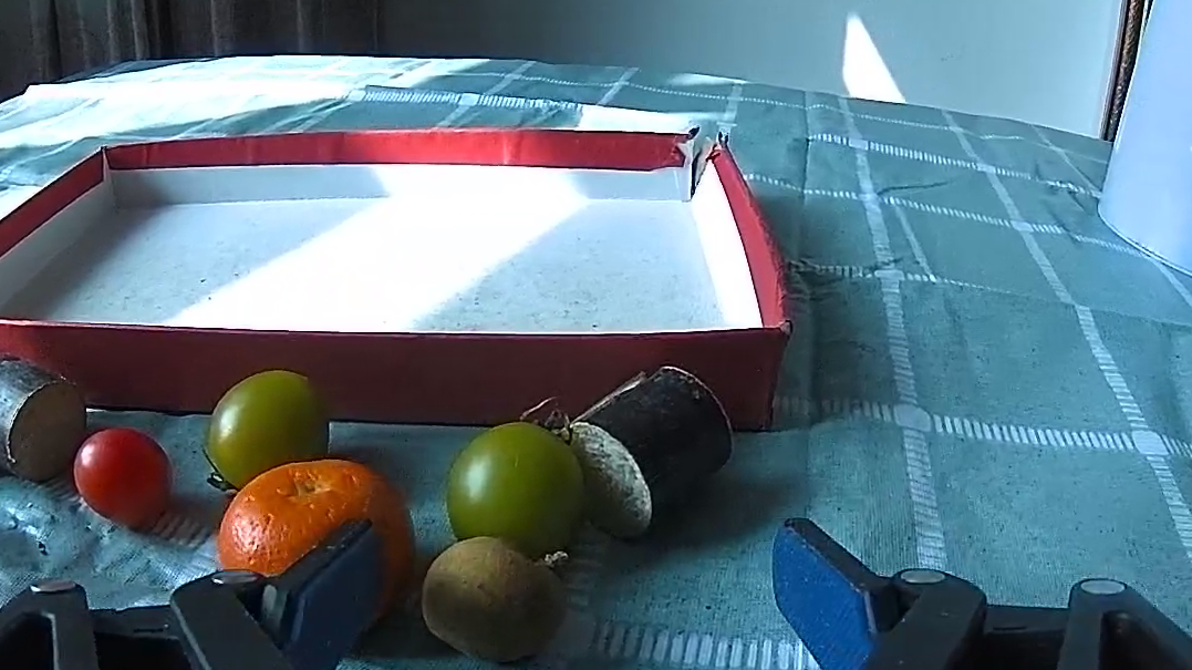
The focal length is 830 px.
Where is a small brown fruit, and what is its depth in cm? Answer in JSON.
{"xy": [494, 596], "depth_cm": 16.2}
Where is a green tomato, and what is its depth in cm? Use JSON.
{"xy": [268, 424], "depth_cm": 20.5}
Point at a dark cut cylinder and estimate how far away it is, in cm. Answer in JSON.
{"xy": [23, 414], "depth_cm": 19.7}
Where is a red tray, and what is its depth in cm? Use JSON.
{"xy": [344, 360], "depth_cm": 23.2}
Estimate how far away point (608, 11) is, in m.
1.229
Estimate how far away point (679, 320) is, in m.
0.306
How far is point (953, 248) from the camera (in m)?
0.381
